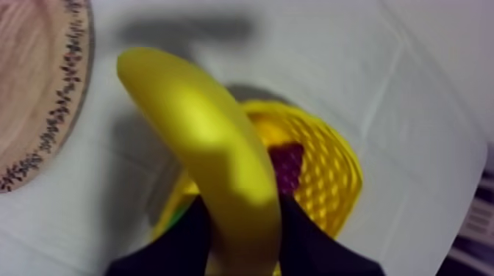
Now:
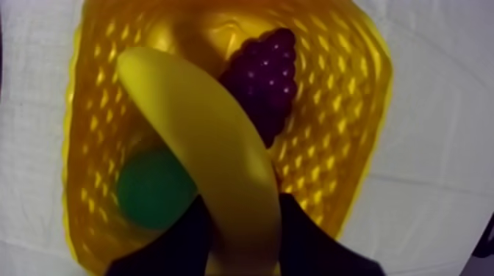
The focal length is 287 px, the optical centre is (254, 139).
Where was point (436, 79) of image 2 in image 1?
[390, 186]
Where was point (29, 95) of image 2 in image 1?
[100, 138]
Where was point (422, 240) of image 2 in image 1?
out of view
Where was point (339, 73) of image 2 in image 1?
[327, 180]
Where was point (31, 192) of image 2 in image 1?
[75, 213]
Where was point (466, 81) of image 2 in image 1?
[414, 188]
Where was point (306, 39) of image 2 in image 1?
[310, 153]
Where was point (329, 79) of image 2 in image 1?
[319, 183]
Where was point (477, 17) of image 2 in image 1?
[433, 140]
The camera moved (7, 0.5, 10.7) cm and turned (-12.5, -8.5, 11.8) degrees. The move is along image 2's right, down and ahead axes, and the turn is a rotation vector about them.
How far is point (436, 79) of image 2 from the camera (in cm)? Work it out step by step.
Same point in image 1: (390, 186)
Lens distortion: too large to triangulate
Depth by eye ≈ 29.2 cm
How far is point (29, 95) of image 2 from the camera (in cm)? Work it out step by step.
Same point in image 1: (100, 138)
Lens distortion: too large to triangulate
Depth by eye ≈ 19.4 cm
